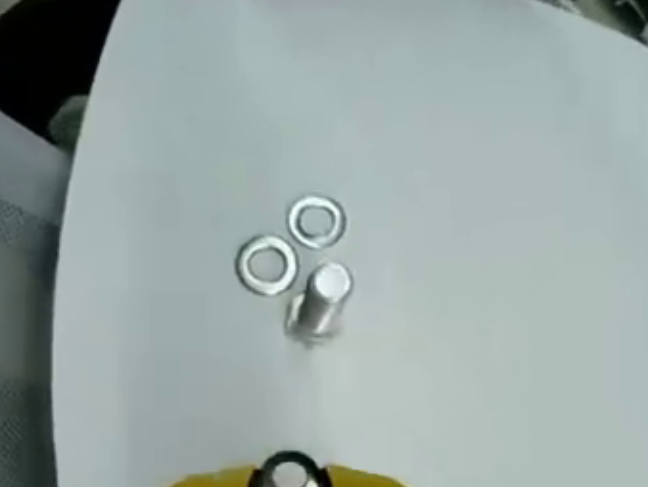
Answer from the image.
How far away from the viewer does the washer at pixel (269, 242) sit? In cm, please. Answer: The distance between the lens and the washer at pixel (269, 242) is 24.7 centimeters.
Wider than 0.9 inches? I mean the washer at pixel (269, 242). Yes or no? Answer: yes
